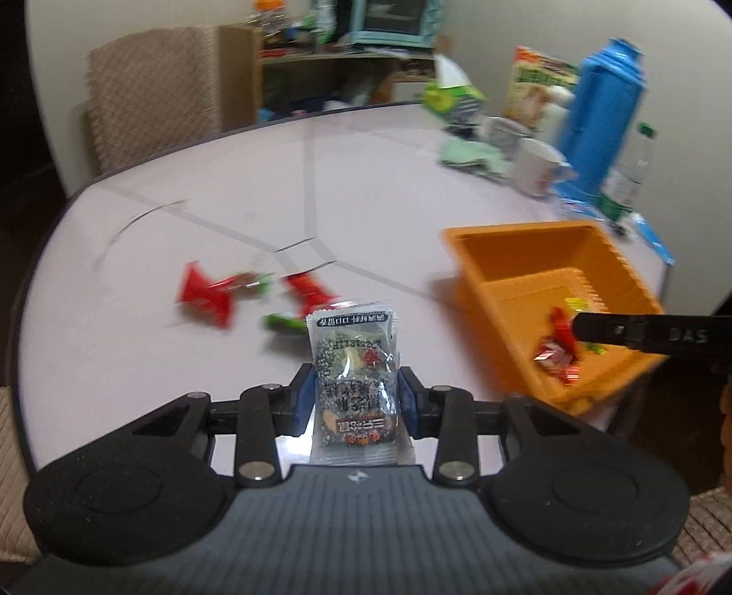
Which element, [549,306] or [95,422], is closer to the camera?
[95,422]

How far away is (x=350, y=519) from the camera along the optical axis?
48 millimetres

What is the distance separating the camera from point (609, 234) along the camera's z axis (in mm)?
520

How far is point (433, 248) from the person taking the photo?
1.356ft

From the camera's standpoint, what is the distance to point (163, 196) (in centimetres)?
42.5

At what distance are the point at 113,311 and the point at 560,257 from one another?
21.52 inches

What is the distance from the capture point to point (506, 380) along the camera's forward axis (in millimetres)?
284

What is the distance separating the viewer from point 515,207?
51.1 cm

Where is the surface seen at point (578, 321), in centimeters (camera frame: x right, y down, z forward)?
(13.4, 2.0, 17.5)

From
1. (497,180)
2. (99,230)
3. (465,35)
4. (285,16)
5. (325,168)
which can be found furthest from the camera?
(465,35)

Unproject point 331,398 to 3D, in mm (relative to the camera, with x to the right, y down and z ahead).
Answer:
(-11, 46, 139)

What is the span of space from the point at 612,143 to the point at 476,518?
0.68m

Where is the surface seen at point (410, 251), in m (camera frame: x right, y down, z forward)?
(0.063, -0.045, 0.403)

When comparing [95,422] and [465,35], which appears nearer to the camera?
[95,422]

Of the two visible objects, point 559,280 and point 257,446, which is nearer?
point 257,446

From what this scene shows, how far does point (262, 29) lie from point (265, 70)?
29.1 cm

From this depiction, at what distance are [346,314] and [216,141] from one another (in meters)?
0.54

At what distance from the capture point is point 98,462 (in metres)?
0.05

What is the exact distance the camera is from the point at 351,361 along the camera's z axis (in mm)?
145

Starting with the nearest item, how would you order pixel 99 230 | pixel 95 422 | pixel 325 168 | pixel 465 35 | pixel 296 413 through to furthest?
pixel 296 413, pixel 95 422, pixel 99 230, pixel 325 168, pixel 465 35

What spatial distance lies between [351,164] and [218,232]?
0.813ft

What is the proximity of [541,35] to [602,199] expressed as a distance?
2.851 feet

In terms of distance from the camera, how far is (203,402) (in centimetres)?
8.7
